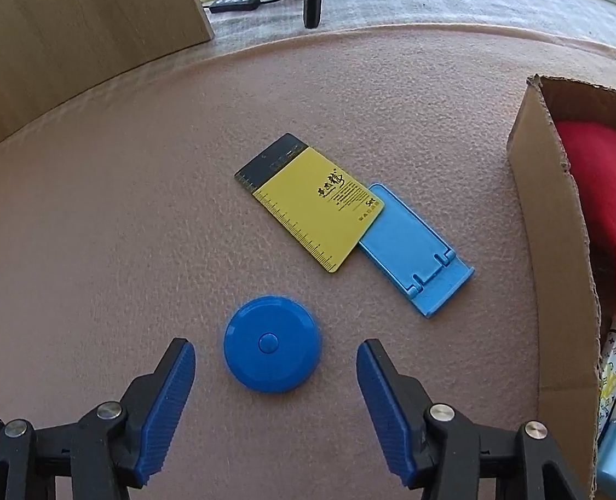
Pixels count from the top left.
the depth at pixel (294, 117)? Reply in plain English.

That's 234 mm.

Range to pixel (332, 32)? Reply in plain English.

Approximately 265 mm.

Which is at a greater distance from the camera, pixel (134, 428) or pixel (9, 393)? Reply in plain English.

Pixel (9, 393) is further.

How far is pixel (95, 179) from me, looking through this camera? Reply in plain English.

Depth: 259 mm.

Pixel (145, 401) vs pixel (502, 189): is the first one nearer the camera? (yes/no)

yes

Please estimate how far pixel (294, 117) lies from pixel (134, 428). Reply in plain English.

Looks like 222 mm.

